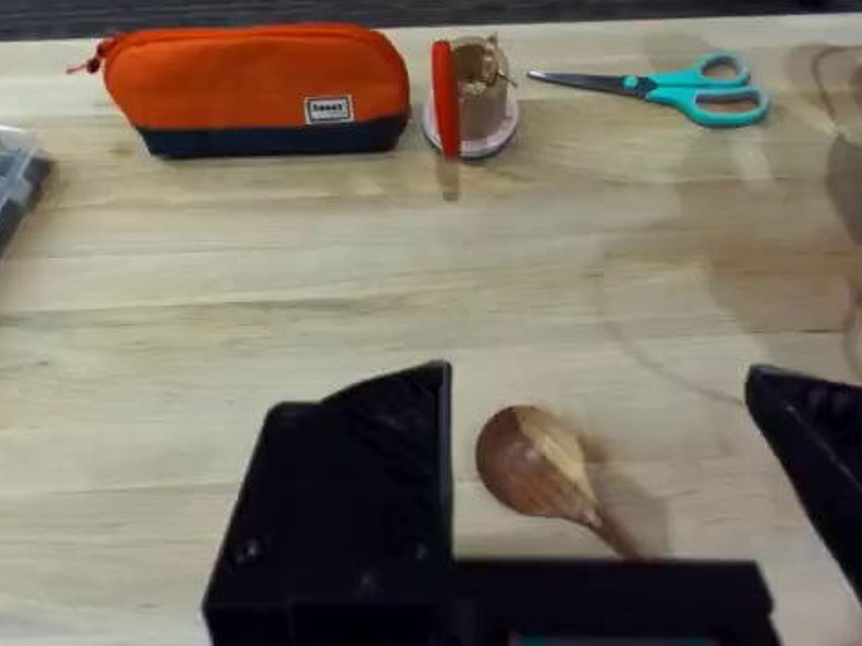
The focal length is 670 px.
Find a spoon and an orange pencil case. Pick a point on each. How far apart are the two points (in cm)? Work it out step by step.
Spoon: at (533, 471), depth ≈ 46.5 cm
Orange pencil case: at (293, 88), depth ≈ 50.9 cm
Gap across the image ≈ 33.3 cm
Depth gap = 50.9 − 46.5 = 4.4 cm
Total distance = √(gap across the image² + depth gap²) = √(33.3² + 4.4²) = 33.6 cm
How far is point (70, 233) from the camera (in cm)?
53.6
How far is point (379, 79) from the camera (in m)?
0.518
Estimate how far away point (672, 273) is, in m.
0.528
